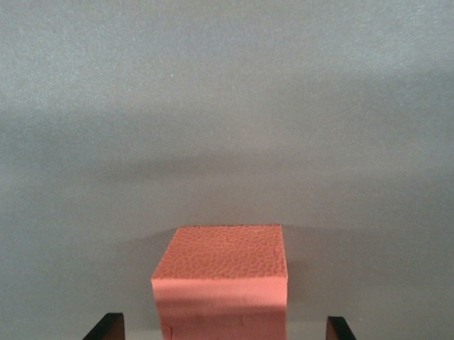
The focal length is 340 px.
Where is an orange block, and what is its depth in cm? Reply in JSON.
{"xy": [223, 308], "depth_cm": 14.7}
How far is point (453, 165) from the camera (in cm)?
18.0
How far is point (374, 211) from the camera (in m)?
0.190
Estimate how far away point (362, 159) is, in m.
0.181
